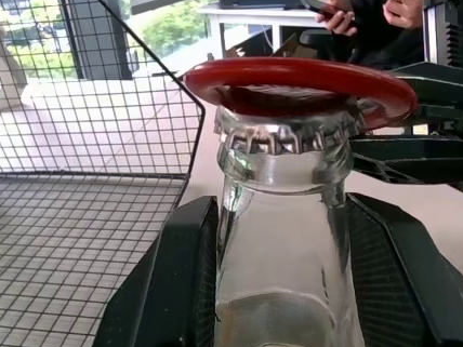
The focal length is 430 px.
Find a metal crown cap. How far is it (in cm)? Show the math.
Location: (318, 132)
Edge pixels: (214, 131), (359, 132)
Apparent size = √((359 − 214)² + (132 − 131)²) = 145 px
Real size ≈ 3.0 cm
Distance from the camera = focal length × real size / apparent size = 430 × 3.0 / 145 = 8.9 cm
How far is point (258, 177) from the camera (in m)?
0.087
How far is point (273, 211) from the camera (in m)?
0.089
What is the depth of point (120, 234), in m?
0.315
